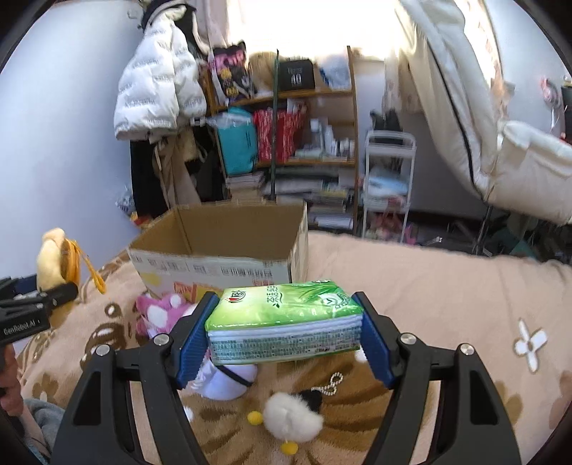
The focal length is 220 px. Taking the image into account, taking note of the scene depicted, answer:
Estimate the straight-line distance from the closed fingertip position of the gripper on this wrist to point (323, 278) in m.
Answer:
0.231

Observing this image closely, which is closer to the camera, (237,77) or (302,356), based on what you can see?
(302,356)

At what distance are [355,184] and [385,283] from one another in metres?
0.740

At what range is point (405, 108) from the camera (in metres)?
0.815

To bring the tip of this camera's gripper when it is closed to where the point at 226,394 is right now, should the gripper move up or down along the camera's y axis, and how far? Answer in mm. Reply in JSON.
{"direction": "down", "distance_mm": 117}

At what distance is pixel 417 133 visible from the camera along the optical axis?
2.999 feet

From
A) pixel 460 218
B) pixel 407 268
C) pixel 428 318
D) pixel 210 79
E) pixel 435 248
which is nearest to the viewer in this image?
pixel 428 318

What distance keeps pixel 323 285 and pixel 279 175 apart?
3.420ft

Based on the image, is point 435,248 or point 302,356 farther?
point 435,248

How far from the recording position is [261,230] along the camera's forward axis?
1.180 feet

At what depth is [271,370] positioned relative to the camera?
0.227 m

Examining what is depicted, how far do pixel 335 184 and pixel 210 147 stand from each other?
2.457 ft

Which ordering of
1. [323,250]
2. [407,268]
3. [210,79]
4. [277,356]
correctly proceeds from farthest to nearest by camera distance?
[210,79] → [323,250] → [407,268] → [277,356]

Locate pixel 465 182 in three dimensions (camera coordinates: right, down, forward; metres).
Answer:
(0.569, -0.174, 0.508)

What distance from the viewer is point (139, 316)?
0.292 m

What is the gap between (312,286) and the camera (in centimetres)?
12.1

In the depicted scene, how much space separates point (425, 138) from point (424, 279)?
98.7 centimetres

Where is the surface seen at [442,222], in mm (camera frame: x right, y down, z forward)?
(969, -92, 1102)

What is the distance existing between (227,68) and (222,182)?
63.2cm

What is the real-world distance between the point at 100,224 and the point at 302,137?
48.43 inches

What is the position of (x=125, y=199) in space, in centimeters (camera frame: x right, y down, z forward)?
(-90.4, -21.7, 100.3)

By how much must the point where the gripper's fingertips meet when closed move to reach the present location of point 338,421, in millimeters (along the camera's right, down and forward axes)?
(55, 153, 35)

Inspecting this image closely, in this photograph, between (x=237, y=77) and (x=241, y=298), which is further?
(x=237, y=77)

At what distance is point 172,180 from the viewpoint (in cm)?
105.6

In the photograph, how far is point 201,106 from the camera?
85.4 cm

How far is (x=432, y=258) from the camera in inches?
13.99

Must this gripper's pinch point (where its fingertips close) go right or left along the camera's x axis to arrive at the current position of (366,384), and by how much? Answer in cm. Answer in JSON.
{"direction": "right", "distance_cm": 9.0}
